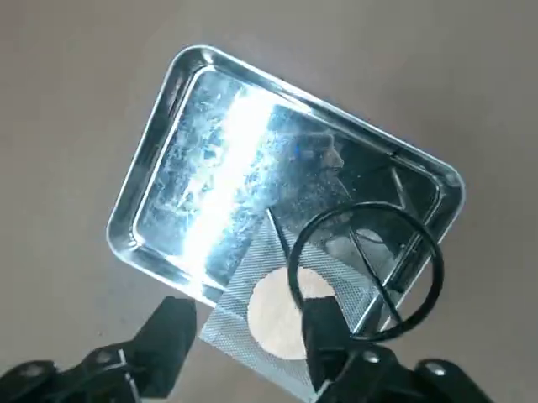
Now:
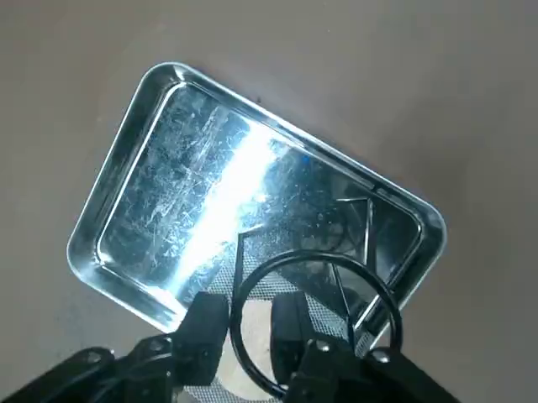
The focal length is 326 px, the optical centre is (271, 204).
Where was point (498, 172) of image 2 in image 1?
[508, 132]
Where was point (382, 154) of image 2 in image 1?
[400, 122]
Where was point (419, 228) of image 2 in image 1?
[438, 189]
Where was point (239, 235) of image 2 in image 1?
[269, 208]
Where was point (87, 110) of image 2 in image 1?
[116, 98]
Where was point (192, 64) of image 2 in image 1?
[218, 45]
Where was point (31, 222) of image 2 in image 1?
[67, 210]
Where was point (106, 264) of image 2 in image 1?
[142, 245]
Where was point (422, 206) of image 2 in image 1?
[440, 166]
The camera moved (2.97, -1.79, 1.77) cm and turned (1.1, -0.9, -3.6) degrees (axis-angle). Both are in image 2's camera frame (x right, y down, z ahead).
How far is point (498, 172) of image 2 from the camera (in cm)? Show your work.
Match in image 1: (508, 132)
Lens distortion: small
Corrected for the turn = (508, 132) rotated by (-1.1, 0.9, 3.6) degrees = (519, 153)
Shift in x = 519 - 498 = 21 px
Pixels from centre = 519 - 271 = 248 px
Depth = (focal length * move right - pixels from centre * move ahead) / shift = (326 * 2.97 - 248 * 1.77) / 21 = (968.22 - 438.96) / 21 = 529.26 / 21 = 25.2 cm
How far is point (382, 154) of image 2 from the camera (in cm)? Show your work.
Match in image 1: (400, 122)
Lens distortion: small
Corrected for the turn = (400, 122) rotated by (-1.1, 0.9, 3.6) degrees = (410, 137)
Shift in x = 410 - 382 = 28 px
Pixels from centre = 410 - 271 = 139 px
Depth = (focal length * move right - pixels from centre * move ahead) / shift = (326 * 2.97 - 139 * 1.77) / 28 = (968.22 - 246.03) / 28 = 722.19 / 28 = 25.8 cm
